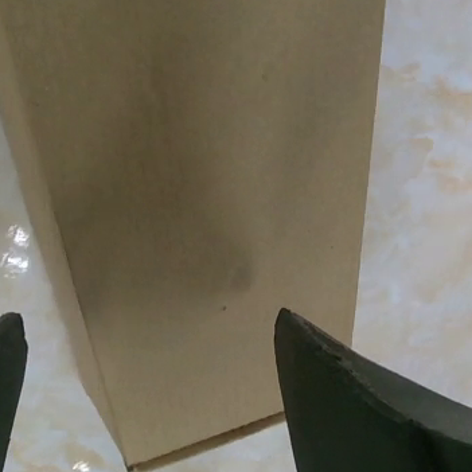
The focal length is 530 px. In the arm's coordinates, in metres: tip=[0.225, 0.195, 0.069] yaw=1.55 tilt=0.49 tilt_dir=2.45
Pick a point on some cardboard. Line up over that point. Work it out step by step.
Cardboard: pixel (183, 70)
Going straight down, the gripper lands at: (145, 311)
Offset right in the image ~ 0.009 m
Offset up in the image ~ 0.067 m
Image right, in the arm's axes = (cos(yaw), sin(yaw)) = (cos(1.55), sin(1.55)) = (0.021, 1.000)
Image up, in the arm's axes = (-sin(yaw), cos(yaw)) = (-1.000, 0.021)
Move = offset right * image right + offset up * image up = 0.009 * (0.021, 1.000) + 0.067 * (-1.000, 0.021) = (-0.067, 0.010) m
Target = tip + move = (0.225, 0.195) + (-0.067, 0.010) = (0.158, 0.205) m
Length of the move = sqrt((-0.067)**2 + 0.010**2) = 0.068 m
Already lined up (within 0.02 m)? 0.068 >= 0.02, so no
